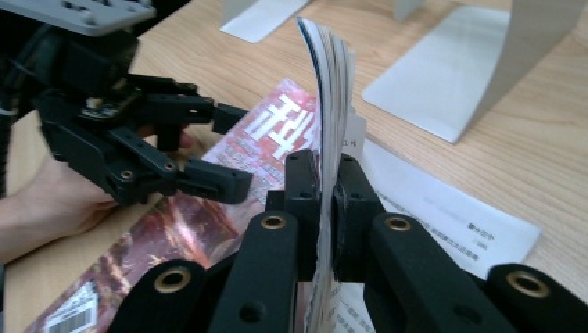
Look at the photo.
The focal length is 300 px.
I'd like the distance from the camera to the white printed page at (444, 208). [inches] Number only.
6.7
